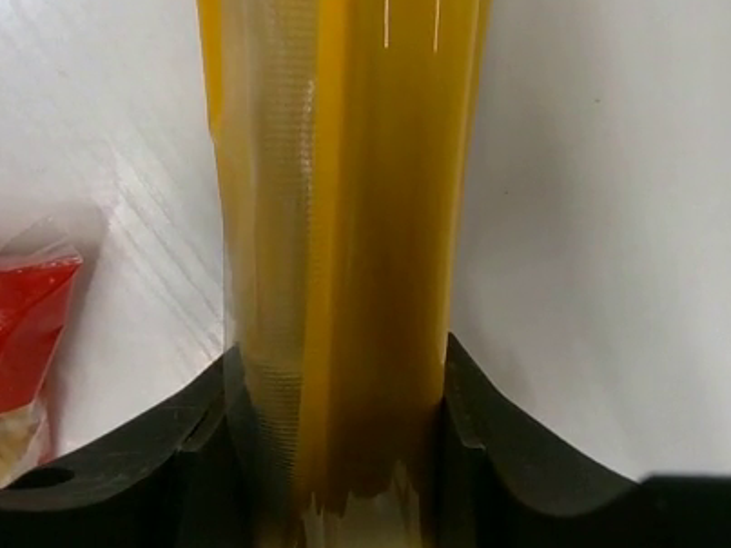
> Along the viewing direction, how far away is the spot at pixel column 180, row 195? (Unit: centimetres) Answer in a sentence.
The range from the camera to the spot at pixel column 180, row 195 is 14.3 centimetres.
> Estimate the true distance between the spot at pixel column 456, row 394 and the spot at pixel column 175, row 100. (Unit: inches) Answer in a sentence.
distance from the spot at pixel column 456, row 394 to the spot at pixel column 175, row 100 is roughly 3.0 inches
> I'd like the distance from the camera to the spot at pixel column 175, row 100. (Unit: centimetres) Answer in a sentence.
In camera coordinates, the spot at pixel column 175, row 100 has a depth of 13.3 centimetres.
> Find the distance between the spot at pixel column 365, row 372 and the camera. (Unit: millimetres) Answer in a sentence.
From the lens, the spot at pixel column 365, row 372 is about 103 millimetres away.
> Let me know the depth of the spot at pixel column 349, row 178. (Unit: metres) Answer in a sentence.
The spot at pixel column 349, row 178 has a depth from the camera of 0.094 metres.
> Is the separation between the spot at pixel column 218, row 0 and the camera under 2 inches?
Nope
